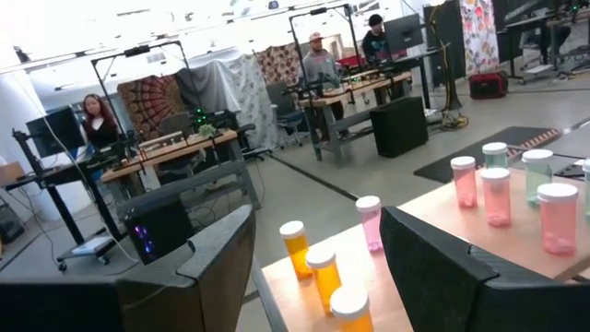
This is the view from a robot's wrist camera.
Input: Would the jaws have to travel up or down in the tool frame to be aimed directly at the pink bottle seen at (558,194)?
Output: The gripper should go down.
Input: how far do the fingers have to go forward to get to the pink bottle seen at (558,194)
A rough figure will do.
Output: 13 cm or so.
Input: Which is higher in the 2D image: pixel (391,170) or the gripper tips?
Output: Pixel (391,170) is higher in the 2D image.
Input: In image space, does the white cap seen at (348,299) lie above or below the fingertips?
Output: In the image, the white cap seen at (348,299) is below the fingertips.
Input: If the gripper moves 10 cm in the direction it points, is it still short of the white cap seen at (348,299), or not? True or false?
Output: False
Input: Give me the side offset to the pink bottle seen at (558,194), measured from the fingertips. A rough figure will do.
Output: Just about 21 cm to the right.
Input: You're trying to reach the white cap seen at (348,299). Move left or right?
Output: Pretty sure it's right.
